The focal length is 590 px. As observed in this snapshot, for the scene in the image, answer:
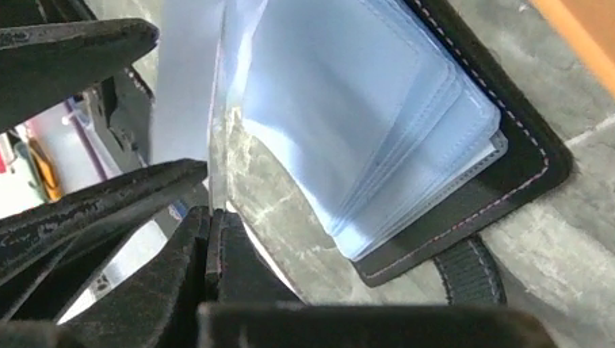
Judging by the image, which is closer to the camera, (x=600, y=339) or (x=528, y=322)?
(x=528, y=322)

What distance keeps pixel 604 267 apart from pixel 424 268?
0.202ft

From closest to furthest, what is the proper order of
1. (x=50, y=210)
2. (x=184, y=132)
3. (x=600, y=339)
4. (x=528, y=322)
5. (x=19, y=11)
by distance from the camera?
1. (x=528, y=322)
2. (x=50, y=210)
3. (x=600, y=339)
4. (x=184, y=132)
5. (x=19, y=11)

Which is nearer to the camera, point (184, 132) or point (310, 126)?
point (310, 126)

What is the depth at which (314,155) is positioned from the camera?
7.57 inches

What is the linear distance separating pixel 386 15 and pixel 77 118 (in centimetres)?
44.1

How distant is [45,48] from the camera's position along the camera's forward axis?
0.448 feet

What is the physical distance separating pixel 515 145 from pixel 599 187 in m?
0.018

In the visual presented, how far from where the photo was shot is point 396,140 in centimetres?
16.2

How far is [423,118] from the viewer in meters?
0.149

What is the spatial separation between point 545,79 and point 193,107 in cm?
11.3

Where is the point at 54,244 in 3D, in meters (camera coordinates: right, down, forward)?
(-0.055, 0.015, 0.124)

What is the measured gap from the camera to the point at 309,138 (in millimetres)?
190

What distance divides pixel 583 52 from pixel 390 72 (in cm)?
8.3

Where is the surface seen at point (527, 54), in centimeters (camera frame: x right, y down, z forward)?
(4.6, -2.5, 12.9)

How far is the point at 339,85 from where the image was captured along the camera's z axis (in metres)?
0.168

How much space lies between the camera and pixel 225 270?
3.83 inches

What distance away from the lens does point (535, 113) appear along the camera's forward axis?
0.435 feet

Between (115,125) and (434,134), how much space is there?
316 millimetres

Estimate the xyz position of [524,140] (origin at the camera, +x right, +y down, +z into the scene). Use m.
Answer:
(0.047, -0.008, 0.134)

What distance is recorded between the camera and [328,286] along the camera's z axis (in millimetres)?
250

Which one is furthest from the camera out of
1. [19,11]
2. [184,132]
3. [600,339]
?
[19,11]

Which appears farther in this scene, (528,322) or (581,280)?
(581,280)
